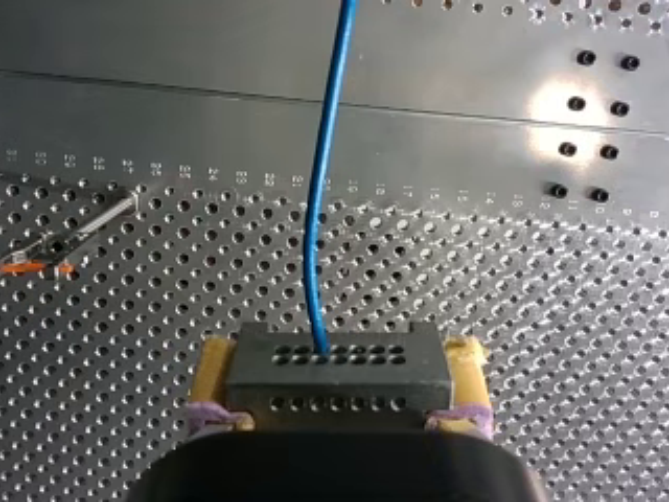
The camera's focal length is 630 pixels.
For this image, determine the depth of the spot at (195, 344). I need it in m.
Roughly 0.489 metres
What's the as-the-crow-flies distance from the spot at (377, 270) to the spot at (366, 130)? I need it in m.
Roughly 0.103 metres
Camera-to-spot at (274, 237) range? I need it in m.
Roughly 0.462 metres
Give me the depth of the spot at (107, 84). I need it in m.
Roughly 0.431 metres
Find out if the spot at (555, 44) is farther than 0.2 metres from the camera
Yep
Distance from the spot at (274, 237) to the spot at (555, 44)? I need it in m.
Roughly 0.232 metres
What depth does the camera see the spot at (377, 270) at? I need it in m.
Roughly 0.470 metres
